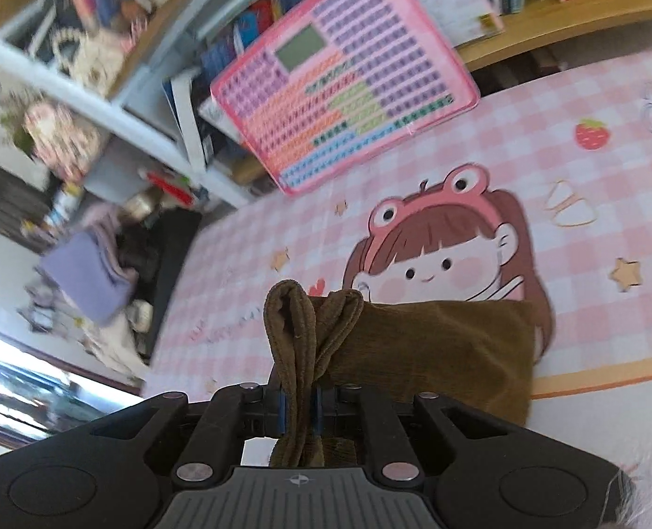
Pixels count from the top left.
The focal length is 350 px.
1. Which is the far one, the spot at pixel (x=395, y=291) or the spot at pixel (x=75, y=159)?
The spot at pixel (x=75, y=159).
2. Estimate the distance between the camera and the spot at pixel (x=270, y=519).
Roughly 4.2 cm.
3. In this picture, how far from the camera is the spot at pixel (x=528, y=380)?
Roughly 18.2 cm.
